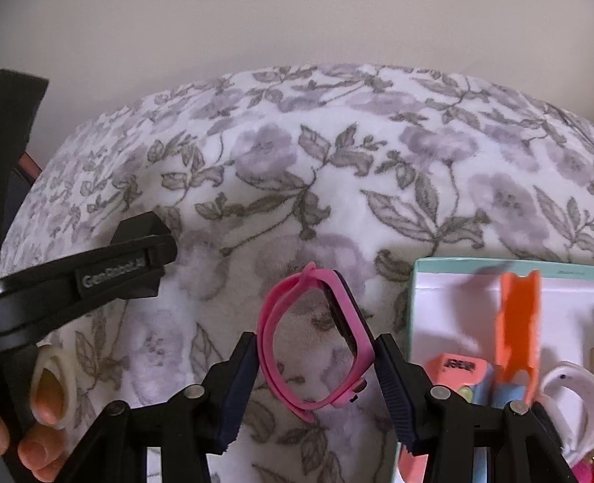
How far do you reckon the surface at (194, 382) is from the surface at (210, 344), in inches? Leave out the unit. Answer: 1.1
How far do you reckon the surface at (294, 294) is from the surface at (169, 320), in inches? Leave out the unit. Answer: 4.5
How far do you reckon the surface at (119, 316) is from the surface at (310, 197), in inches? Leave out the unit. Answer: 7.4
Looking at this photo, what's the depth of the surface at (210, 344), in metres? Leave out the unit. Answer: 0.167
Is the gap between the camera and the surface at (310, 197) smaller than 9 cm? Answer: No
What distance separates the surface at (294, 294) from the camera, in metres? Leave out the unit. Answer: 0.123
